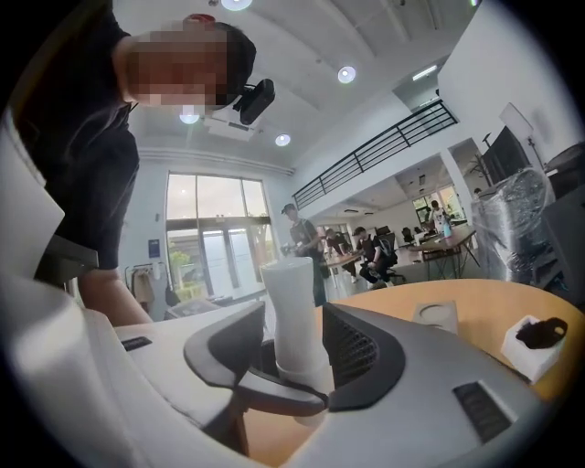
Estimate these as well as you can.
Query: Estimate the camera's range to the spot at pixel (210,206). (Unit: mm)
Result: Roughly 5099 mm.
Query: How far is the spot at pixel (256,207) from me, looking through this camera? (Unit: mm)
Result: 6494 mm from the camera.
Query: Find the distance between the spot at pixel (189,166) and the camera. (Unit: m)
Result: Its depth is about 4.588 m.
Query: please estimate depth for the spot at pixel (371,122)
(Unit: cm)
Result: It's roughly 402.4 cm from the lens.
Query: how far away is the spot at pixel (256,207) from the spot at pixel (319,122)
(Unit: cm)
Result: Around 504.8 cm.
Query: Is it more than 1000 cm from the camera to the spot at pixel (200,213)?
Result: no
